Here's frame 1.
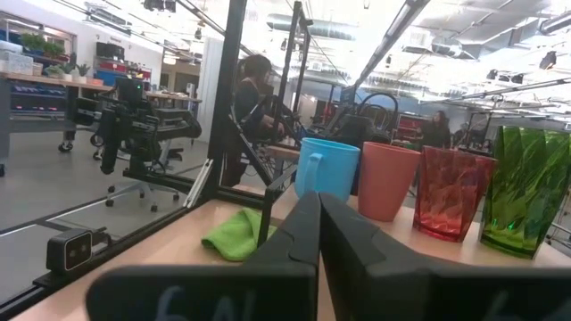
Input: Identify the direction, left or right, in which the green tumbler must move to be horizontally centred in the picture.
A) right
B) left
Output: B
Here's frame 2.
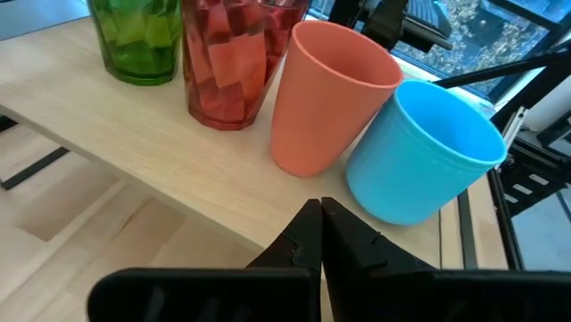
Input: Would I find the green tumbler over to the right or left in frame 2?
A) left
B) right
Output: A
